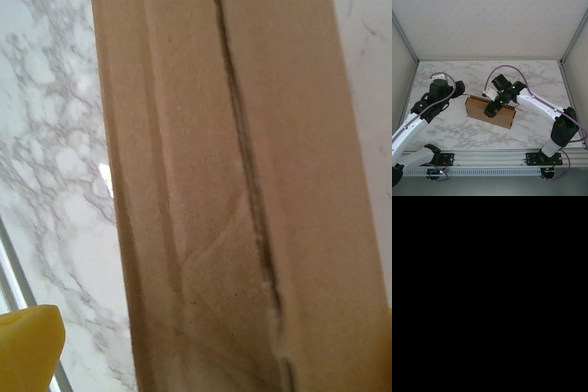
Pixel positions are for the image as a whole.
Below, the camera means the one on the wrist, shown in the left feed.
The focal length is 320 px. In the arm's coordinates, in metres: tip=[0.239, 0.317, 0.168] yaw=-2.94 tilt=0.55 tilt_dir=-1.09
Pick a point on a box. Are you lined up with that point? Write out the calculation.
Box: pixel (227, 205)
Going straight down, the gripper lands at: (220, 322)
Offset right in the image ~ 0.006 m
Offset up in the image ~ 0.033 m
Image right, in the arm's axes = (cos(yaw), sin(yaw)) = (cos(-2.94), sin(-2.94)) = (-0.980, -0.200)
Image up, in the arm's axes = (-sin(yaw), cos(yaw)) = (0.200, -0.980)
Move = offset right * image right + offset up * image up = 0.006 * (-0.980, -0.200) + 0.033 * (0.200, -0.980) = (0.001, -0.034) m
Target = tip + move = (0.239, 0.317) + (0.001, -0.034) = (0.240, 0.283) m
Distance to move = sqrt(0.001**2 + (-0.034)**2) = 0.034 m
Lined up (within 0.02 m)? 0.034 >= 0.02, so no
